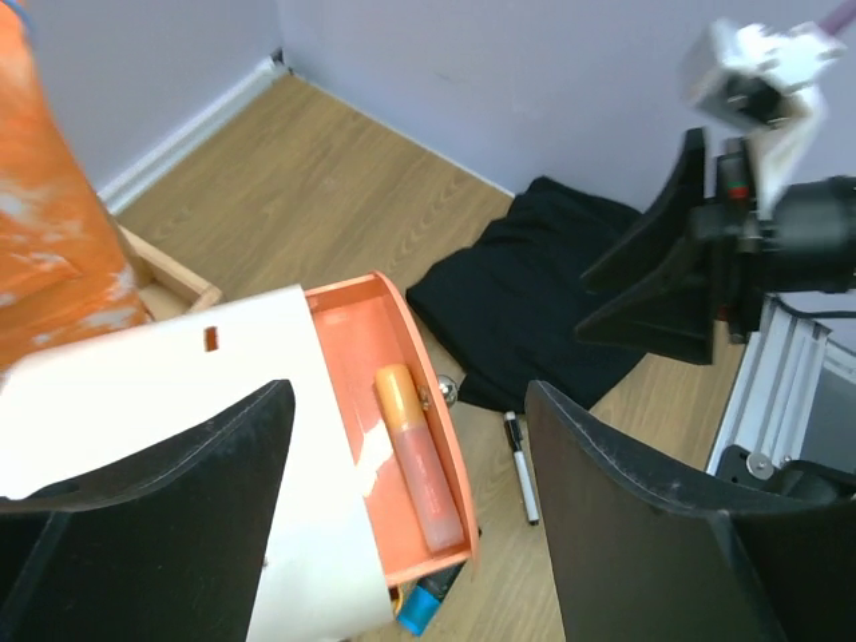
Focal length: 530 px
<question>Estimate how much forward motion is left before the fingertips come level with the slim black-and-white pen.</question>
<answer>The slim black-and-white pen: 18.3 centimetres.</answer>
<question>Looking at the gripper, is the slim black-and-white pen off to its left or its right?</question>
<answer>Right, as far as I can tell.</answer>
